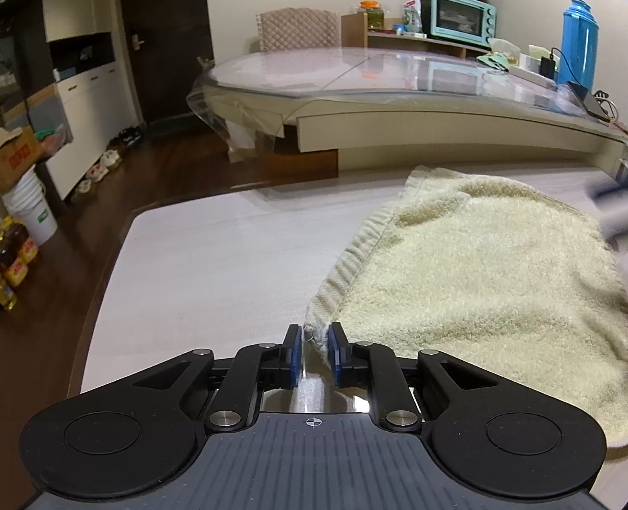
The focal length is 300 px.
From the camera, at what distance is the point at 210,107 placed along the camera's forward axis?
35.9cm

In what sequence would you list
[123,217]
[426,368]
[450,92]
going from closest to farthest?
[426,368]
[450,92]
[123,217]

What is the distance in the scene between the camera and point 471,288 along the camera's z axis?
0.620ft

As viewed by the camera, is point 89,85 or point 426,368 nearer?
point 426,368

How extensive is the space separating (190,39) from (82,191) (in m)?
1.773

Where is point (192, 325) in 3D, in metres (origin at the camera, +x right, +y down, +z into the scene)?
(-0.079, 0.046, 0.182)

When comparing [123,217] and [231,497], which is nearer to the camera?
[231,497]

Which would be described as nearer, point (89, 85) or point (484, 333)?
point (484, 333)

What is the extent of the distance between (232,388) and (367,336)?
0.314 feet

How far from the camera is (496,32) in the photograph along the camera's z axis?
1.117 m

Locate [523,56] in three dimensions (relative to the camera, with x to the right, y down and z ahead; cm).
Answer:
(64.2, -61.2, 60.0)

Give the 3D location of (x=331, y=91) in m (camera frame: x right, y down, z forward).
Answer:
(0.018, -0.166, 0.274)

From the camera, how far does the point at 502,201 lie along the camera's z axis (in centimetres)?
27.1

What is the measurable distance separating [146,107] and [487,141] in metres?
3.270

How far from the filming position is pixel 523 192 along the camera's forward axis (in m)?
0.277

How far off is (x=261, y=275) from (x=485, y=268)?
0.557 feet

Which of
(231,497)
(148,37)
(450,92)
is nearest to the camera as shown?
(231,497)

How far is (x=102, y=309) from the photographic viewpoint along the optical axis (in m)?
0.189

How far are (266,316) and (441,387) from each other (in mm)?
134

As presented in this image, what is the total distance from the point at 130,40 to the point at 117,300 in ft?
11.012

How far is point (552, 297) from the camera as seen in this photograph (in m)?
0.174

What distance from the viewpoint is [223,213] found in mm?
277

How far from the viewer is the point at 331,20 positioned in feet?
3.962
